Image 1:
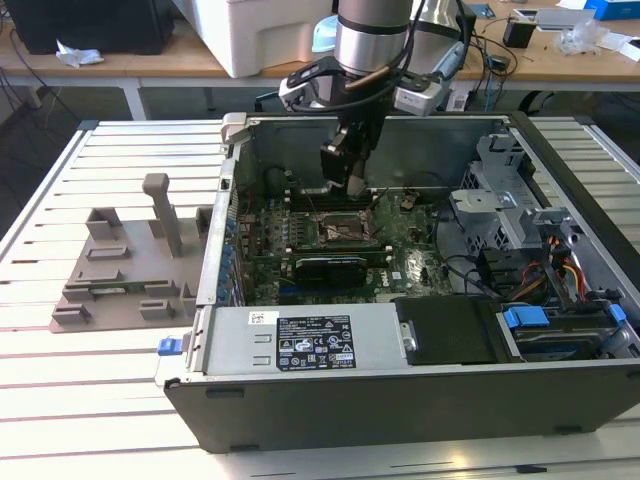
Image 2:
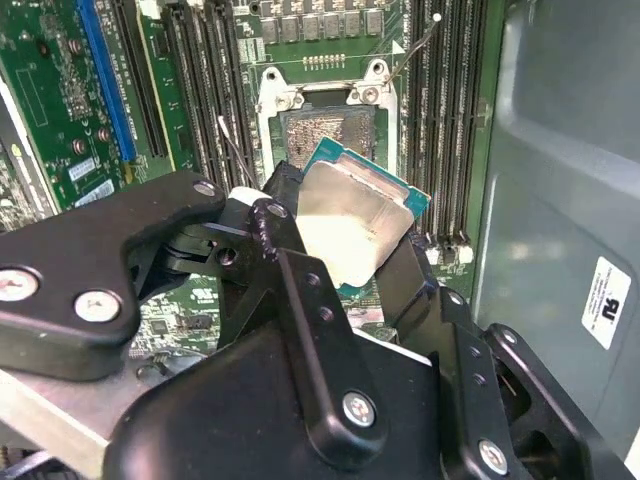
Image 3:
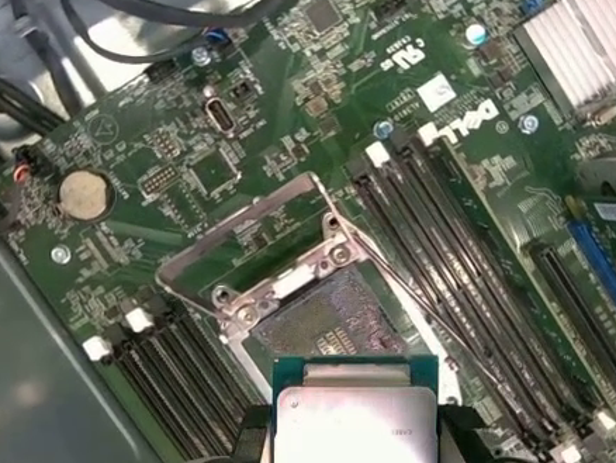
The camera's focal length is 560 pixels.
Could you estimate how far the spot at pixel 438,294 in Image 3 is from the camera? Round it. Around 0.24m
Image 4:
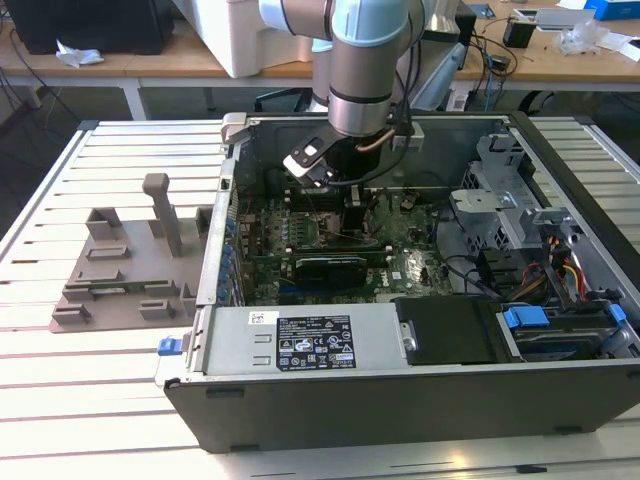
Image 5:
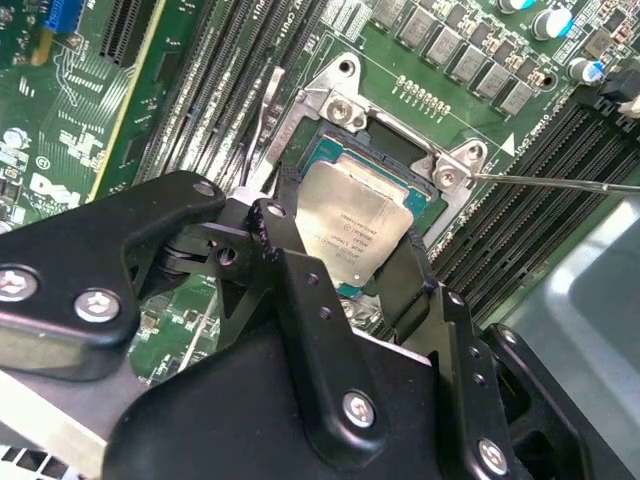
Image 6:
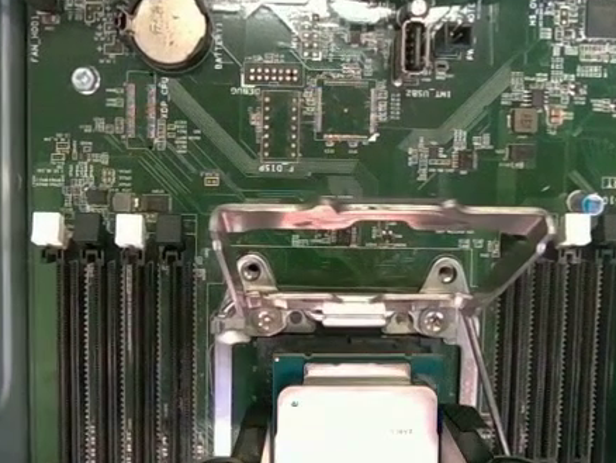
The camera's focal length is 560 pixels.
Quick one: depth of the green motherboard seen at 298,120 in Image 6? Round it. Around 0.16m
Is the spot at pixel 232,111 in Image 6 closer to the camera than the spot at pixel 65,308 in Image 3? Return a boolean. True
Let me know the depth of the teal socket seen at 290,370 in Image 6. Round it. Around 0.15m
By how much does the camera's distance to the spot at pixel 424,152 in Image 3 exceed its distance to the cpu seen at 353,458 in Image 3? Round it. Around 0.08m
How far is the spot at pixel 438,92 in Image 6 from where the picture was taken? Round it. Around 0.16m
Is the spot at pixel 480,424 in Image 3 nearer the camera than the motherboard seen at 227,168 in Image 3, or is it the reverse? The spot at pixel 480,424 in Image 3
